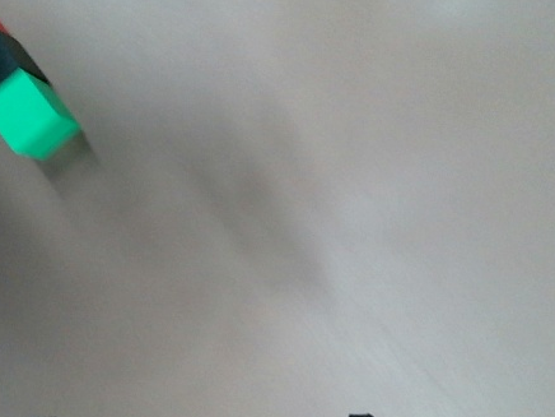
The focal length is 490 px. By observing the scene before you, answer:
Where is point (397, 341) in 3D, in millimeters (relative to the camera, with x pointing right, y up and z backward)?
(77, -85, -317)

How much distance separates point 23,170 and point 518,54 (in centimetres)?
32.3

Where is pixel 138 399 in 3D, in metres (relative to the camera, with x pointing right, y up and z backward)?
(-0.094, -0.129, -0.318)

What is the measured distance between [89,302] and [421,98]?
0.251 m

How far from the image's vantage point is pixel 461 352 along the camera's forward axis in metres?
0.316

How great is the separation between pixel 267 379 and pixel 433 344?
10.8 centimetres

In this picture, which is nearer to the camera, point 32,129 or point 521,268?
point 32,129

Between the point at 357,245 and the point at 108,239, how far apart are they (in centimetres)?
16.2

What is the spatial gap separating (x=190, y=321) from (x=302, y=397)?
3.49 inches

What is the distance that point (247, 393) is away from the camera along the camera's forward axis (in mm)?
318

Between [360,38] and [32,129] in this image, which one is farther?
[360,38]

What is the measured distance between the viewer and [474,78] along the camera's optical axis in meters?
0.316

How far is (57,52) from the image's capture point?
32.2cm

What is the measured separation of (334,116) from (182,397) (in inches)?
8.20

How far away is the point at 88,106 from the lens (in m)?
0.320

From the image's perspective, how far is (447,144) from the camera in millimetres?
317

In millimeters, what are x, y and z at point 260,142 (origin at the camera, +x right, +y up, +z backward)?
(-12, 42, -319)

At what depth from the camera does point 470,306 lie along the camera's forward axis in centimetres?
31.6

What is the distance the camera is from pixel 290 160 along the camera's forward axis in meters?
0.318

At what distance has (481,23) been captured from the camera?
31.7 cm
